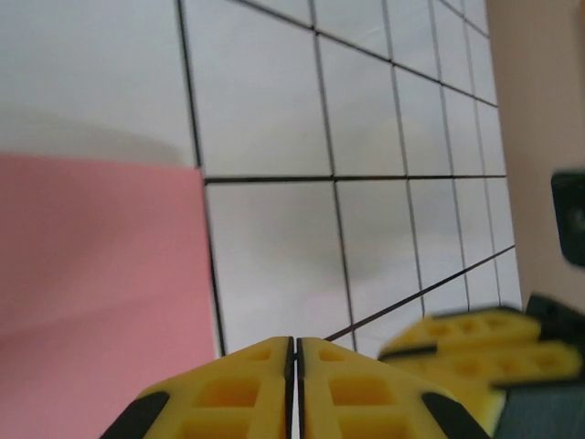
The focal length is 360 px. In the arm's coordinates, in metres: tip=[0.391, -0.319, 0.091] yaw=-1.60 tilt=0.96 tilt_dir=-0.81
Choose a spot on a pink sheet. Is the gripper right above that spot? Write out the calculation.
Pink sheet: at (106, 304)
Spot straight below the gripper: (155, 325)
Gap right in the image ≈ -0.020 m
Gap up in the image ≈ 0.009 m
Image right, in the arm's axes = (cos(yaw), sin(yaw)) = (cos(-1.60), sin(-1.60)) = (-0.029, -1.000)
Image up, in the arm's axes = (-sin(yaw), cos(yaw)) = (1.000, -0.029)
Move = gap right × image right + gap up × image up = -0.020 × (-0.029, -1.000) + 0.009 × (1.000, -0.029) = (0.010, 0.020) m
Goal = tip + move = (0.391, -0.319) + (0.010, 0.020) = (0.401, -0.299) m
Length of the move = √(0.010² + 0.020²) = 0.022 m
Lined up (within 0.02 m)? 0.022 ≥ 0.02, so no
